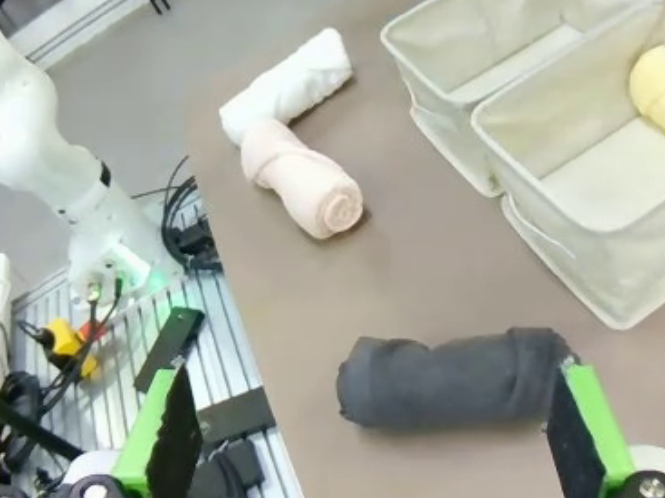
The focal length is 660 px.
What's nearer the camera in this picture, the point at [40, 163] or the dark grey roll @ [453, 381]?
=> the dark grey roll @ [453, 381]
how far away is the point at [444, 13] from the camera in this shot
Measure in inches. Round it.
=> ~31 inches
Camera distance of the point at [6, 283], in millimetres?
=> ~1221 millimetres
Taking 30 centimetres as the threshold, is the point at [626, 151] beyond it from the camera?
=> yep
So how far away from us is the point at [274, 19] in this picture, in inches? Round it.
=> ~128 inches
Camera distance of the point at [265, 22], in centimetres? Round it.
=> ~325 centimetres
